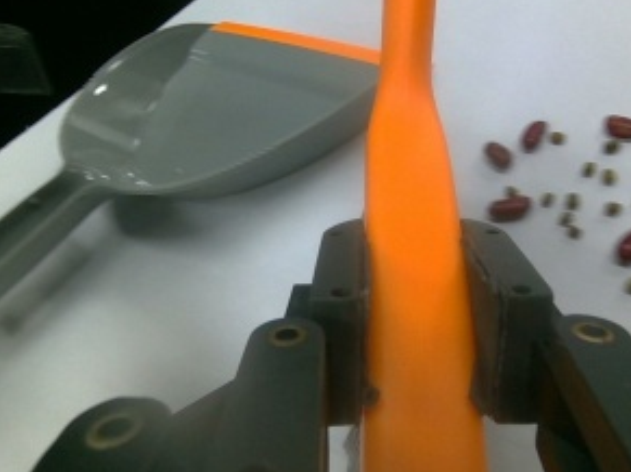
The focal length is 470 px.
- i need the depth for point (267,68)
A: 28 cm B: 46 cm C: 77 cm
- A
- quick q: point (415,299) farther from cam than point (610,172)?
A: Yes B: No
- B
- What's the extra depth of point (497,215) beyond point (423,98)?
A: 7 cm B: 14 cm C: 3 cm D: 2 cm
- A
- Would the orange brush at (413,187) be farther from the viewpoint than point (204,167)?
A: No B: Yes
- A
- Is point (70,185) less than 10 cm from the camera?
A: No B: Yes
- A
- What's the straight distance from the orange brush at (413,187) over to point (423,98)?
- 2 cm
